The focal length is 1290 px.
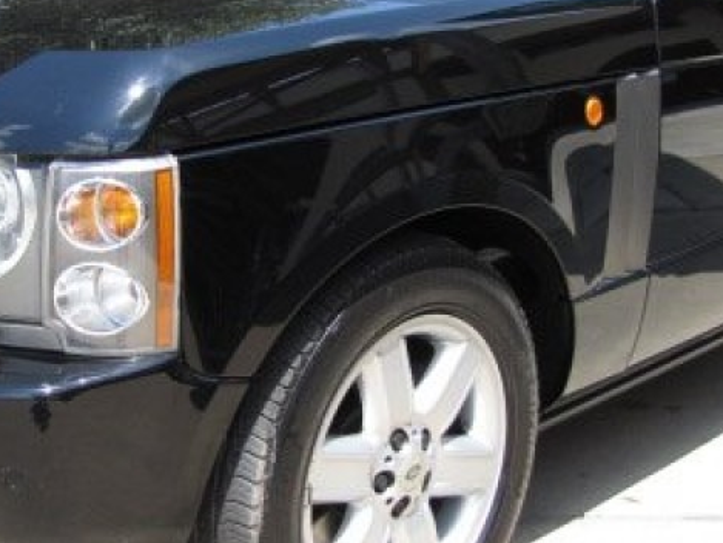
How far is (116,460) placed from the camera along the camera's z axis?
2.01m

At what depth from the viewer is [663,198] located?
119 inches

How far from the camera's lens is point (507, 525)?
9.22 feet

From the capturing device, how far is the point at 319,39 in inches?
88.0

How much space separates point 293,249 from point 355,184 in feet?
0.59

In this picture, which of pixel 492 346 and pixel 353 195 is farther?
pixel 492 346

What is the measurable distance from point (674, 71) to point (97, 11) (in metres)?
1.34

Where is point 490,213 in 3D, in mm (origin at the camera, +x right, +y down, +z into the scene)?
(261, -117, 2630)

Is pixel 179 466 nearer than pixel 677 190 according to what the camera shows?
Yes

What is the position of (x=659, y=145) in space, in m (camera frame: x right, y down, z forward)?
(0.67, -0.29, 2.97)

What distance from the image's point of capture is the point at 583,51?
2.74 meters

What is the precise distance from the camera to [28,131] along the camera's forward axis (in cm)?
196

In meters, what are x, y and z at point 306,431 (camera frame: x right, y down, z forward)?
(-0.10, 0.28, 2.26)

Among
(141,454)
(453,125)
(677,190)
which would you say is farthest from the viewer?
(677,190)

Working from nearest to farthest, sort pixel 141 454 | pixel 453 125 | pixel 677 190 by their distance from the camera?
pixel 141 454
pixel 453 125
pixel 677 190

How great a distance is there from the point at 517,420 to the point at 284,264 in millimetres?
831

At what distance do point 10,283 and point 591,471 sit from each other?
2.15 meters

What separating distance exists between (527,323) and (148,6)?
1093 mm

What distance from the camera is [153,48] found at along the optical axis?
2.09m

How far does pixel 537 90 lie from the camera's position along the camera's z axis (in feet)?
8.60

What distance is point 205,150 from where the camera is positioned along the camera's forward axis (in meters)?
2.02

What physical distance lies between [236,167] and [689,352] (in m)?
1.83

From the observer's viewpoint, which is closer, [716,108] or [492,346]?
[492,346]
